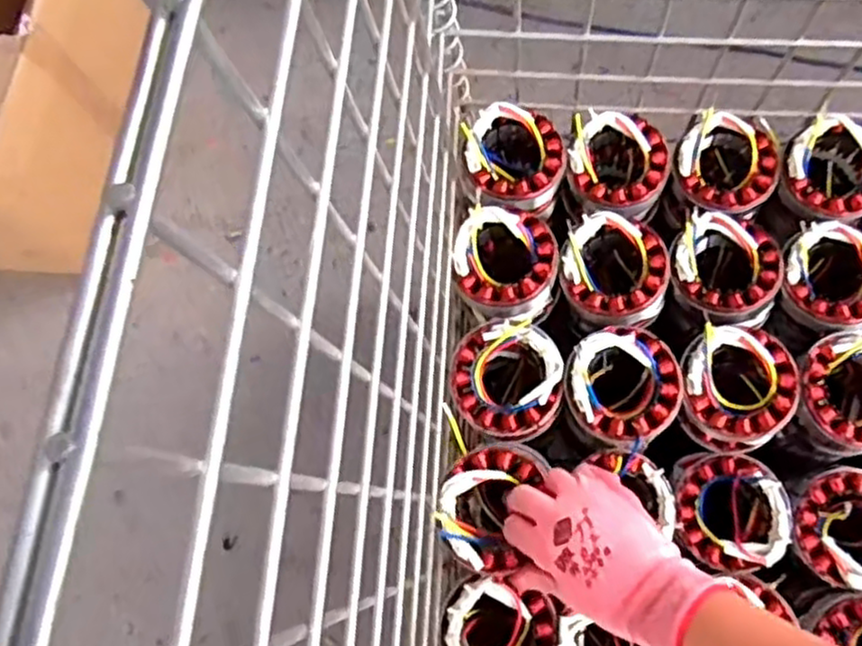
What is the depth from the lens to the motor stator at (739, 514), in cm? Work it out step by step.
Edges: (733, 454), (733, 575)
Real size across the line of sight ≈ 9.6 cm
Apparent size = 575 - 454 = 121 px
Focal length ≈ 710 px
Distance from the camera = focal length * real size / apparent size = 710 * 9.6 / 121 = 56.3 cm
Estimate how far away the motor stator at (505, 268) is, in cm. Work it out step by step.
Edges: (504, 208), (504, 318)
Real size across the line of sight ≈ 8.9 cm
Apparent size = 318 - 208 = 110 px
Distance from the camera = focal length * real size / apparent size = 710 * 8.9 / 110 = 57.4 cm
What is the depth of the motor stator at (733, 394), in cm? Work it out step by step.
Edges: (739, 326), (739, 451)
Real size across the line of sight ≈ 9.7 cm
Apparent size = 451 - 326 = 125 px
Distance from the camera = focal length * real size / apparent size = 710 * 9.7 / 125 = 55.1 cm
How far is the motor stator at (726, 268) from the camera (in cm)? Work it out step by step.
Edges: (724, 213), (724, 323)
Real size across the line of sight ≈ 9.1 cm
Apparent size = 323 - 213 = 110 px
Distance from the camera = focal length * real size / apparent size = 710 * 9.1 / 110 = 58.7 cm
